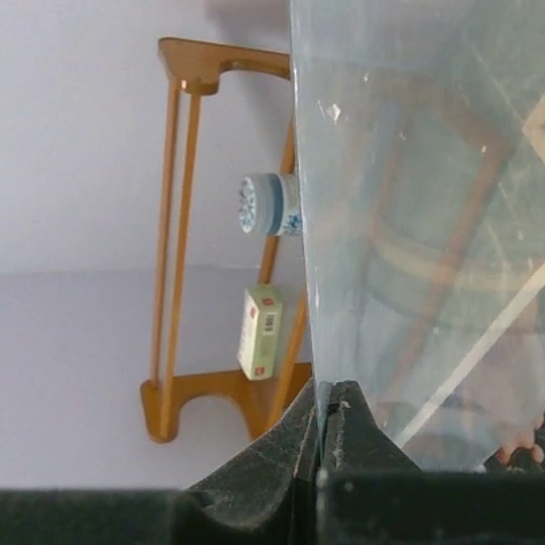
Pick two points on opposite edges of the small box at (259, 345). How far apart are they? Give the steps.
Actual size ≈ 12.8 cm
Opposite edges: (255, 380), (266, 285)
Apparent size = sqrt((266 - 255)^2 + (380 - 285)^2) = 96 px
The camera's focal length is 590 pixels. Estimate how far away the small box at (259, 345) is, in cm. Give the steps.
Distance from the camera = focal length * actual size / apparent size = 590 * 12.8 / 96 = 78.7 cm
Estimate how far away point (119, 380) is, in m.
0.876
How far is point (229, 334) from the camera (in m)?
0.935
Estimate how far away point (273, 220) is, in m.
0.599
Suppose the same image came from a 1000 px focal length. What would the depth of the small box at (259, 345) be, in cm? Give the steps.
Distance from the camera = focal length * actual size / apparent size = 1000 * 12.8 / 96 = 133.3 cm
